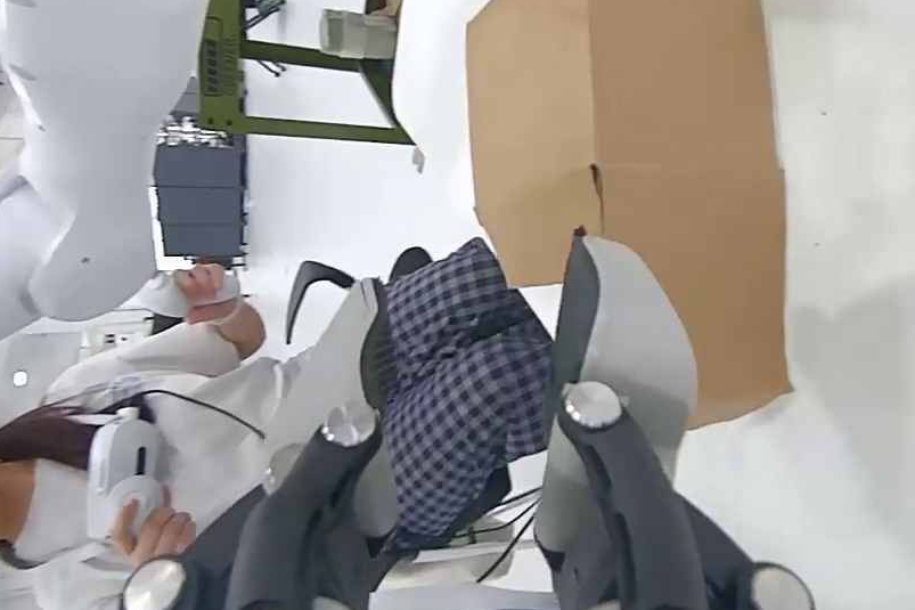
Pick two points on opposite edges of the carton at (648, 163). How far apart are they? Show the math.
Real span ≈ 11.7 cm
Edge pixels: (473, 180), (777, 151)
Apparent span = √((777 - 473)² + (180 - 151)²) = 305 px
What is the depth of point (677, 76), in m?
0.173
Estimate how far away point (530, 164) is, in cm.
19.4
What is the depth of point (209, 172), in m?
4.404
